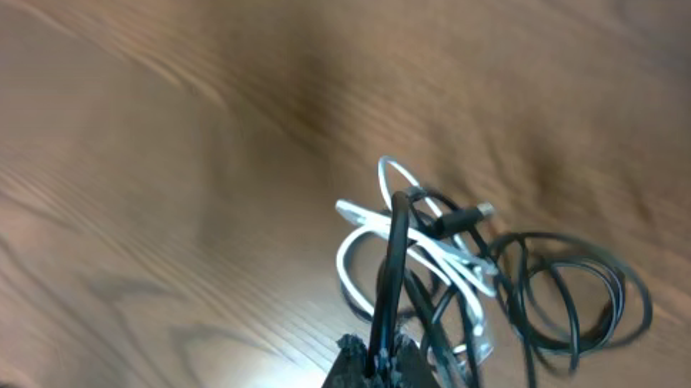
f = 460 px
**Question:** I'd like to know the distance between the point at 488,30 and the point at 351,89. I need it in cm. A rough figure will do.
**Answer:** About 14 centimetres apart.

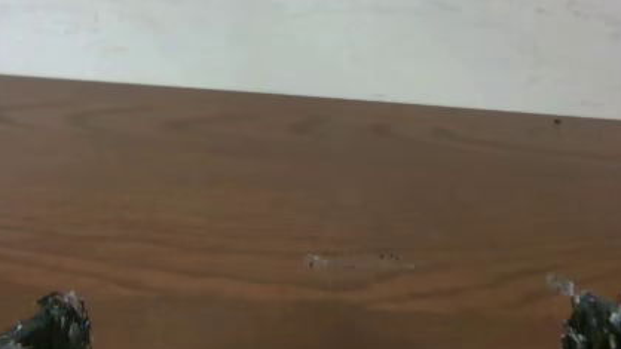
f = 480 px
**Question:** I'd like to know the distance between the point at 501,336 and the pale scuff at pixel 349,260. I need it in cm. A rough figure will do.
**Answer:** About 11 centimetres apart.

